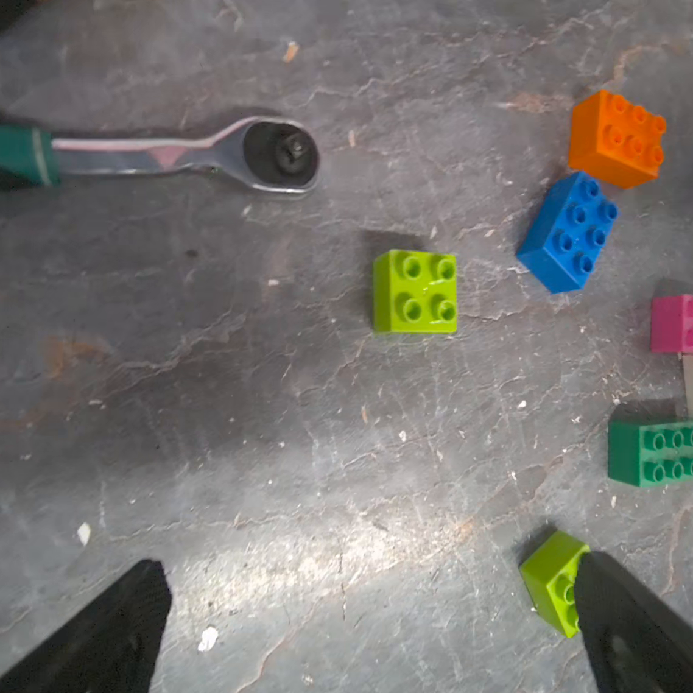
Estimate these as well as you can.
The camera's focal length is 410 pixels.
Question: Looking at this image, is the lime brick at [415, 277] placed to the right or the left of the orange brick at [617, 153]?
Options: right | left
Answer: left

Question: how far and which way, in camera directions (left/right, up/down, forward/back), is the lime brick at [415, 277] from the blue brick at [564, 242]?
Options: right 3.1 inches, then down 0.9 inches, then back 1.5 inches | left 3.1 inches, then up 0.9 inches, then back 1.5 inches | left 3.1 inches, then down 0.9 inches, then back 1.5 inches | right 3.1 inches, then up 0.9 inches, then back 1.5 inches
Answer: left 3.1 inches, then down 0.9 inches, then back 1.5 inches

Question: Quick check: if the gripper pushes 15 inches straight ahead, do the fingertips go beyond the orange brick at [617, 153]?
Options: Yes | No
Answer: Yes

